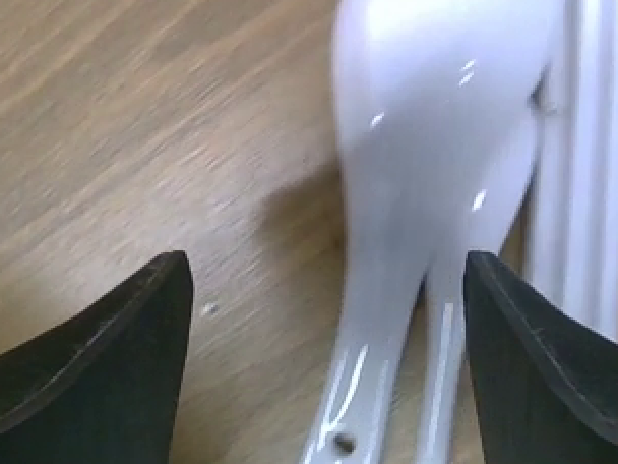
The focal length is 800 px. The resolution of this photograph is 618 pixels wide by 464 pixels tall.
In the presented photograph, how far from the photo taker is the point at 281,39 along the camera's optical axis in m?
0.170

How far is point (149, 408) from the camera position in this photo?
0.122 m

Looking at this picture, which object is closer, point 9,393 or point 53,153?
point 9,393

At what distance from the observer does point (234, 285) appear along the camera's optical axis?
0.184 meters

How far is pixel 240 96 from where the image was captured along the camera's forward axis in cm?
17.4

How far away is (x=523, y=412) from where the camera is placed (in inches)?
3.79

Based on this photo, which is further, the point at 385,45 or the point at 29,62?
the point at 29,62

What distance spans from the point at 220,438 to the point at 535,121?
10.2 cm

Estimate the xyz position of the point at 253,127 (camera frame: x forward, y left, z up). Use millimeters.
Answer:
(175, 12, 23)

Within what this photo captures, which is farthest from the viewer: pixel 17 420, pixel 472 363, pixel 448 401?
pixel 448 401

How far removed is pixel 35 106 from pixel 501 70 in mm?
106

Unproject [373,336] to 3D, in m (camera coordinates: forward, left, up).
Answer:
(0.179, -0.014, -0.023)

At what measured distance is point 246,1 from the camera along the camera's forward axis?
170mm

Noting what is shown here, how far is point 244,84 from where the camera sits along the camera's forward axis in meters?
0.174

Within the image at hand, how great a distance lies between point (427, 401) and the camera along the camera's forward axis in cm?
17.9

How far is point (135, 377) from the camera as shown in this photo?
0.379 ft

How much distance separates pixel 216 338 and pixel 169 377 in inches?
2.08

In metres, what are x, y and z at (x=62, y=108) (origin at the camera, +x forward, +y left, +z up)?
(0.184, 0.056, 0.028)

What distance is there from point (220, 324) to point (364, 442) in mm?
42

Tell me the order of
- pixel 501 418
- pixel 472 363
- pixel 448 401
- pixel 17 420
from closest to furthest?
pixel 17 420 < pixel 501 418 < pixel 472 363 < pixel 448 401

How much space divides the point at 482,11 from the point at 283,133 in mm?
52

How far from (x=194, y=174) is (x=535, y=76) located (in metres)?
0.077

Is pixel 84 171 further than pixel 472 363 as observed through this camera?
Yes
